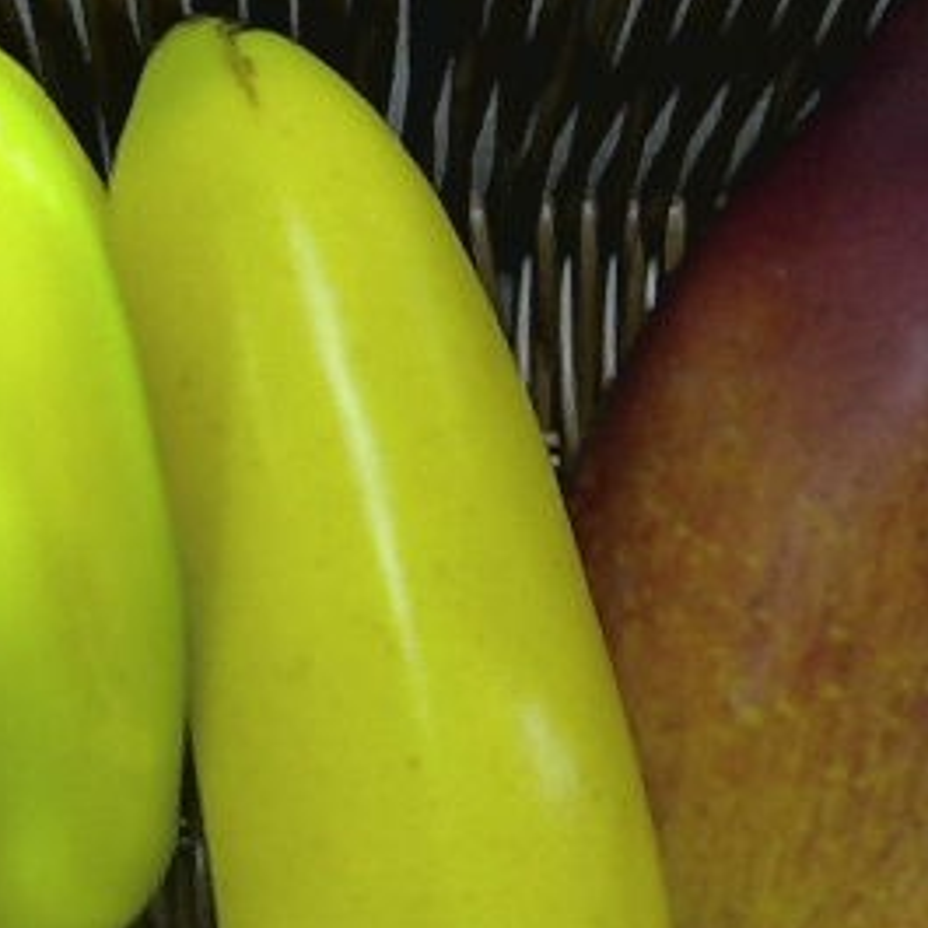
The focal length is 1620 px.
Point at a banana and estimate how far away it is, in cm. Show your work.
Pixel: (411, 747)
Endpoints: (195, 625), (579, 571)
Apparent span = √((579 − 195)² + (625 − 571)²) = 388 px
Physical span ≈ 3.4 cm
Depth = focal length × physical span / apparent span = 1620 × 3.4 / 388 = 14.2 cm
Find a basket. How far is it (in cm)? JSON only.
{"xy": [590, 36], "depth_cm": 19.1}
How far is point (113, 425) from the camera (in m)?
0.142
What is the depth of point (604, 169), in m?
0.209
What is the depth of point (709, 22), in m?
0.190
